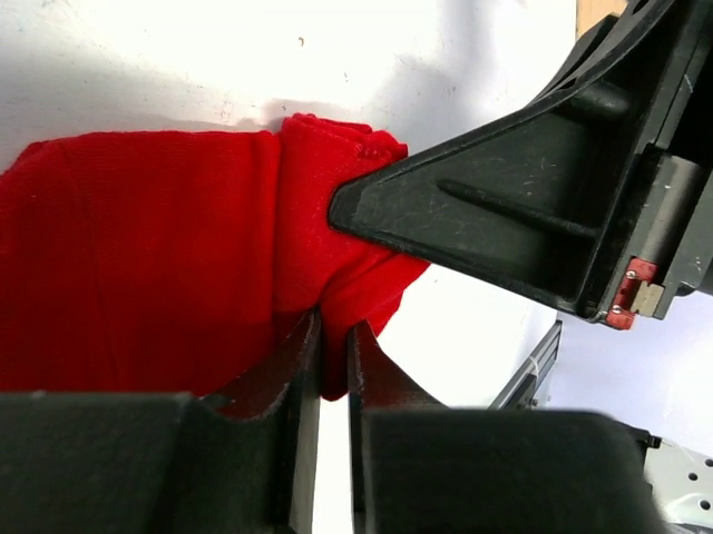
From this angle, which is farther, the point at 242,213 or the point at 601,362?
the point at 601,362

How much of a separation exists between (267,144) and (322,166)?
1.7 centimetres

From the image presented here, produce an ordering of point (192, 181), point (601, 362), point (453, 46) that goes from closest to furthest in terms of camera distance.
point (192, 181), point (453, 46), point (601, 362)

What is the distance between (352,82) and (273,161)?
0.065 m

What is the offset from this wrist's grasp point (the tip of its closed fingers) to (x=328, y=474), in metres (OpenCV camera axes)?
(-0.007, 0.083, 0.063)

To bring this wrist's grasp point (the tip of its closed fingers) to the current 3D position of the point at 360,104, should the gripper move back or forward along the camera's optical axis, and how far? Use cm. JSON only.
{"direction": "forward", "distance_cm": 2.6}

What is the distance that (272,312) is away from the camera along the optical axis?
13.0 cm

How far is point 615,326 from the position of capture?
122mm

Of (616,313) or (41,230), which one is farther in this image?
(616,313)

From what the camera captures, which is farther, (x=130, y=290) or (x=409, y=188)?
(x=409, y=188)

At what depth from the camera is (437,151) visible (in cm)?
13.0

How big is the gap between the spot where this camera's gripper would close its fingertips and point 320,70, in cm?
8.8

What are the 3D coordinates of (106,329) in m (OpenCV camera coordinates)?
(-0.059, 0.014, 0.102)

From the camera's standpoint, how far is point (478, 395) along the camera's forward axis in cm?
40.4

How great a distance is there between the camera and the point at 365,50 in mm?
171

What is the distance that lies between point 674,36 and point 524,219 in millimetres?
61

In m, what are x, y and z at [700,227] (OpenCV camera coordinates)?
(0.092, -0.011, 0.115)

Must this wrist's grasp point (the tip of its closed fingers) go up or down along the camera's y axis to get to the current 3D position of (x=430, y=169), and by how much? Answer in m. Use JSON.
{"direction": "up", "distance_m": 0.048}

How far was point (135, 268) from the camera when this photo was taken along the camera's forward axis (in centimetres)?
10.4

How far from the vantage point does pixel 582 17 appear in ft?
1.390

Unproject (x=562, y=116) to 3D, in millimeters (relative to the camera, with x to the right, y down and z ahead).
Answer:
(63, -47, 131)

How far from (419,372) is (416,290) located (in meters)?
0.060

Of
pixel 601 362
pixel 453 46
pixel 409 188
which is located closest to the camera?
pixel 409 188

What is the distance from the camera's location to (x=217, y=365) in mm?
122

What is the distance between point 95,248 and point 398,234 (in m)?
0.080

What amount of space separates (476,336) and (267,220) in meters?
0.279

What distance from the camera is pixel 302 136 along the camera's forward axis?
12.6 centimetres
